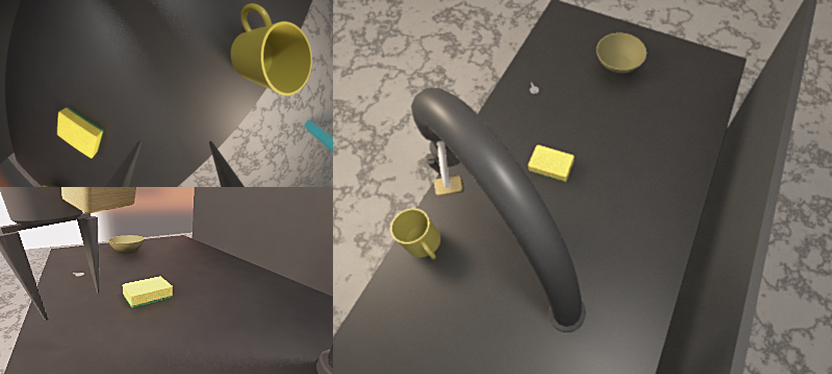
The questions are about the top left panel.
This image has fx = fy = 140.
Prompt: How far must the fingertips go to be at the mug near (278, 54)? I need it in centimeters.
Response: About 22.8 centimeters

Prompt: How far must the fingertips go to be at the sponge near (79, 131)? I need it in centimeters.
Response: About 22.8 centimeters

